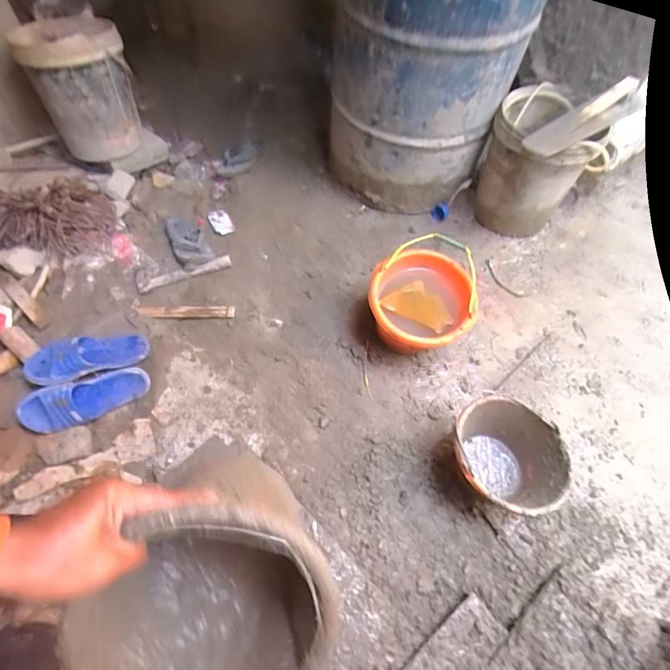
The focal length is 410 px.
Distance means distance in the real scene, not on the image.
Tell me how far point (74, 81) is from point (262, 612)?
1442 millimetres

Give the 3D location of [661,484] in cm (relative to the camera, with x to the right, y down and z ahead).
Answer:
(78.3, 35.8, 100.9)

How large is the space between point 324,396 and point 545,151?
85.8cm

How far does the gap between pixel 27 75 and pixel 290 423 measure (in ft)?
4.293

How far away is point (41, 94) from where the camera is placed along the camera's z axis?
4.026ft

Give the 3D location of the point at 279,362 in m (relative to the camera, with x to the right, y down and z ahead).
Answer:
(-0.157, 0.075, 1.134)

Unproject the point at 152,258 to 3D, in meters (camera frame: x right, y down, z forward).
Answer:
(-0.590, -0.248, 1.281)

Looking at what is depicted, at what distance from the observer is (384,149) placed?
121.4 centimetres

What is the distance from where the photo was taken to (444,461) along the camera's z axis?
1.027 meters

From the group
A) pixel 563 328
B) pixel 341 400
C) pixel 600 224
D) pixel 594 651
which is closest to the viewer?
pixel 594 651

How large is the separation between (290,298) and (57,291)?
26.75 inches

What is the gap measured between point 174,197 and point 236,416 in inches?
34.43

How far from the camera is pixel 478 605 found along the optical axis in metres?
0.841

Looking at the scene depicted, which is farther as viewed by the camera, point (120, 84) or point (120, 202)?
point (120, 202)

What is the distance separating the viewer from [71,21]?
111.6 cm

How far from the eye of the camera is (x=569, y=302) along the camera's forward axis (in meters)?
1.285

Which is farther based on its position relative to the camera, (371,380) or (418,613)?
(371,380)

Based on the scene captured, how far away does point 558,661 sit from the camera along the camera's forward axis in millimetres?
774

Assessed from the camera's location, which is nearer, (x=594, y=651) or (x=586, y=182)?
(x=594, y=651)

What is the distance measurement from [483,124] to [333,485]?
3.505 ft

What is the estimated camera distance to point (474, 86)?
1.036m

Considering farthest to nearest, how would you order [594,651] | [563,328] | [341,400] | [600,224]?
[600,224]
[563,328]
[341,400]
[594,651]

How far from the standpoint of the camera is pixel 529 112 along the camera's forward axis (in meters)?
1.203
